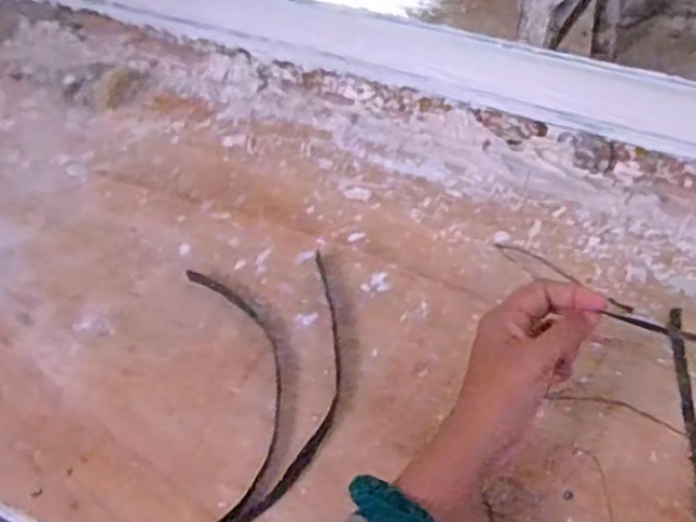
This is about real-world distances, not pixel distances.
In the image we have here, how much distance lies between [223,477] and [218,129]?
404 millimetres

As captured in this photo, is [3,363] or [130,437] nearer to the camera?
[130,437]

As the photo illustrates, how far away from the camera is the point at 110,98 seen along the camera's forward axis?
86.3cm

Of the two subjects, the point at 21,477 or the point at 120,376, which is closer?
the point at 21,477

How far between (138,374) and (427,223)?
269mm

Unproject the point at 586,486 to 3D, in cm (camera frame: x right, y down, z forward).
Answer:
(15.7, 14.9, 48.3)

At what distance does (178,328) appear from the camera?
0.627 metres

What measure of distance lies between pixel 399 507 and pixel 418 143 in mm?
420

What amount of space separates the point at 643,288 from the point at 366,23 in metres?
0.439

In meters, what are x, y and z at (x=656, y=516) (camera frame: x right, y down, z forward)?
(0.198, 0.163, 0.463)

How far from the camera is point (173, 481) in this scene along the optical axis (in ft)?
1.726

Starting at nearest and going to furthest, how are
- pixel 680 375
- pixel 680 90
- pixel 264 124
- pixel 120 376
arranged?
pixel 680 375 → pixel 120 376 → pixel 680 90 → pixel 264 124

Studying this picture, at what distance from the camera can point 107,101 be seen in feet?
2.824

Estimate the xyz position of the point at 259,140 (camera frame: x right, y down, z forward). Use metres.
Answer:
(-0.085, -0.117, 0.790)

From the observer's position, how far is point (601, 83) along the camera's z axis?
0.689 m

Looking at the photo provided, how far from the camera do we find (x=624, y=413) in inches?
20.34

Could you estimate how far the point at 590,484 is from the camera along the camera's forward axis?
0.484 meters

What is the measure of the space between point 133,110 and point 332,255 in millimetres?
318

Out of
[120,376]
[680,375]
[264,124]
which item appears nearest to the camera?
[680,375]

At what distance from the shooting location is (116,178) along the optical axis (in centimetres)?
78.2

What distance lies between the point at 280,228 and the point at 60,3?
1.512 feet

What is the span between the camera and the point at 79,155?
807mm

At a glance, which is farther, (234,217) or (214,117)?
(214,117)
